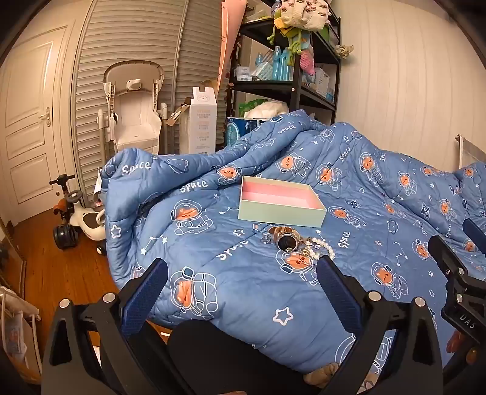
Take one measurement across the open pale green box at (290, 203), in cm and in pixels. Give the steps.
Physical size ≈ 22.6 cm
Endpoints: (239, 197), (325, 208)
Size in the image = sqrt((325 - 239)^2 + (208 - 197)^2) = 87 px
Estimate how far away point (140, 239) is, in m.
0.327
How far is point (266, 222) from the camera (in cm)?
41.2
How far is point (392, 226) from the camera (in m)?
0.420
